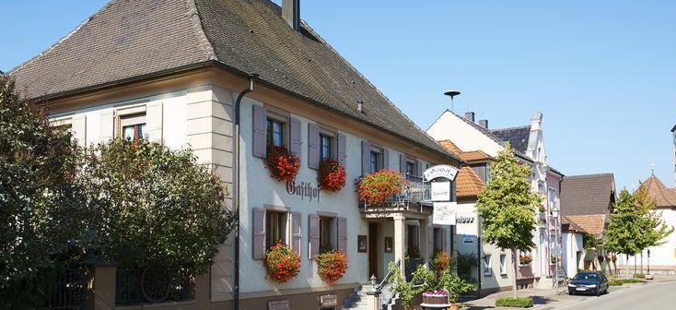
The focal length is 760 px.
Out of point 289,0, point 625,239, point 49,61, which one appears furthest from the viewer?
point 625,239

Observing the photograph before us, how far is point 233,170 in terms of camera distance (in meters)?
18.2

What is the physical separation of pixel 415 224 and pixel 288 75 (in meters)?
9.04

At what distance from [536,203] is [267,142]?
15.2m

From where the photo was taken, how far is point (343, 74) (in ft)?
97.9

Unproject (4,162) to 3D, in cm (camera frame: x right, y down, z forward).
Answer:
(-500, 12, 1115)

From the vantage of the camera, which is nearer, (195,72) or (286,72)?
(195,72)

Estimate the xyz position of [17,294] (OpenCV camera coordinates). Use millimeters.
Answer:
(-5206, 2267, 12114)

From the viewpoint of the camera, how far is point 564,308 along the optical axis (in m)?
31.5

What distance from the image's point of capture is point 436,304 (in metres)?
24.0

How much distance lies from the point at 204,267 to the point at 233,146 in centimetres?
326

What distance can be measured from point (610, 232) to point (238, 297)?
46494mm

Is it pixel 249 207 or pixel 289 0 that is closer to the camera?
pixel 249 207

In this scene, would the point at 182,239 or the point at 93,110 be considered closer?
the point at 182,239

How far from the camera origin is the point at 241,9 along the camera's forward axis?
24208 millimetres

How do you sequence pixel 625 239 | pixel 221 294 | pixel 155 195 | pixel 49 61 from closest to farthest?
pixel 155 195 → pixel 221 294 → pixel 49 61 → pixel 625 239

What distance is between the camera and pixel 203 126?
696 inches

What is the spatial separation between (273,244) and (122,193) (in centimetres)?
629

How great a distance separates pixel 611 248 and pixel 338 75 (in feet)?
123

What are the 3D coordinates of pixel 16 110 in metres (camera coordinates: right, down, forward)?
(-5.25, -0.73, 12.13)

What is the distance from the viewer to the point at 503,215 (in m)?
31.0

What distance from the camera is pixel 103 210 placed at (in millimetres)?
13778

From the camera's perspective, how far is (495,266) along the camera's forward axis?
39696mm
